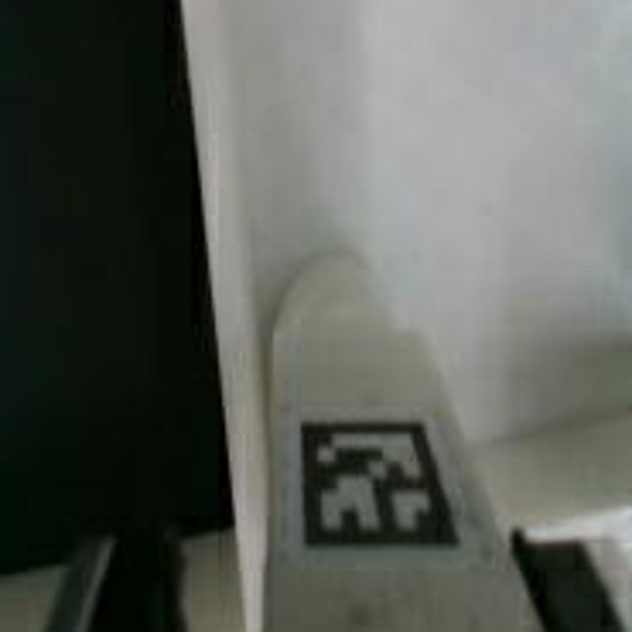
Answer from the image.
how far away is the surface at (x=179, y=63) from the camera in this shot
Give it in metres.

Somewhere near 0.126 metres.

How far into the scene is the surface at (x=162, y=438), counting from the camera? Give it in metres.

Roughly 0.142 metres.

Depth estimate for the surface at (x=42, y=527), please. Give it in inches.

Somewhere near 5.7 inches.

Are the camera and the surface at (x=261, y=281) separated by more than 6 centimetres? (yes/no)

Yes.

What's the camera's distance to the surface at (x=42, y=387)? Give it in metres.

The camera is 0.138 metres from the surface at (x=42, y=387).

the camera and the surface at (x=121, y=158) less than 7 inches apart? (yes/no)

Yes.

